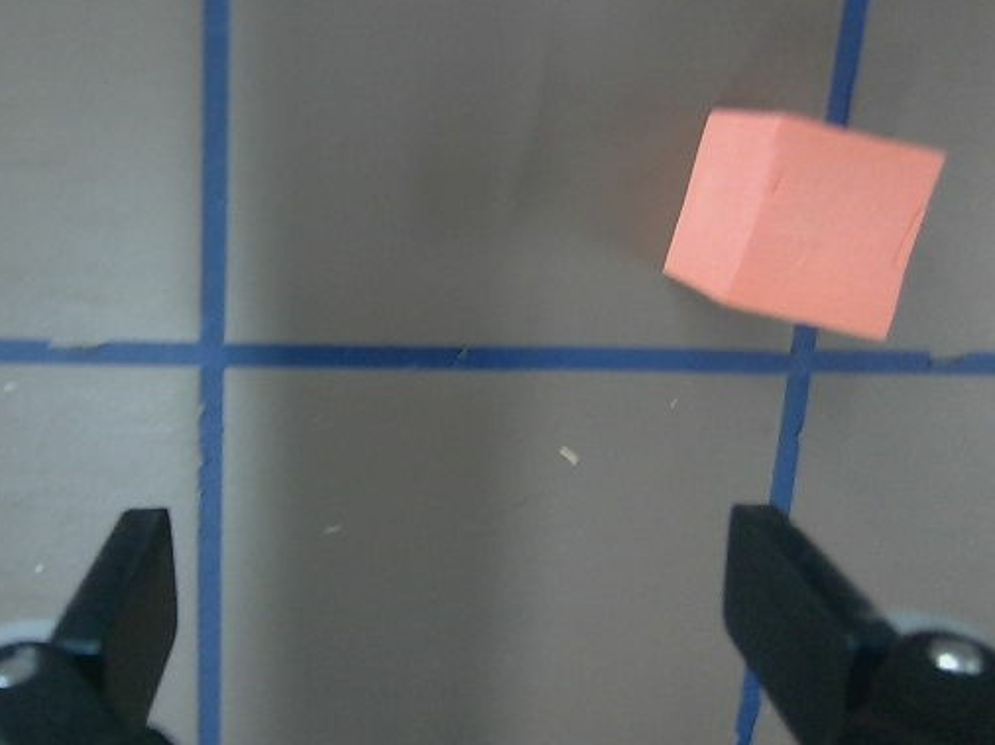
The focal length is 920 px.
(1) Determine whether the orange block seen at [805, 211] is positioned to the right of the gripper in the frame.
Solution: yep
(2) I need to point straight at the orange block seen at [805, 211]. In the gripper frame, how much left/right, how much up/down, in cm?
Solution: You'd move 12.5cm to the right and 3.7cm up.
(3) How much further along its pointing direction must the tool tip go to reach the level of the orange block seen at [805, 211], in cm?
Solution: About 15.9cm along the axis.
